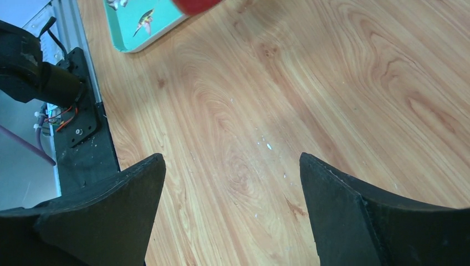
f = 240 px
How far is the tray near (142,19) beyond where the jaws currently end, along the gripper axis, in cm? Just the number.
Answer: 33.3
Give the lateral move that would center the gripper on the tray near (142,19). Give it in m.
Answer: 0.153 to the left
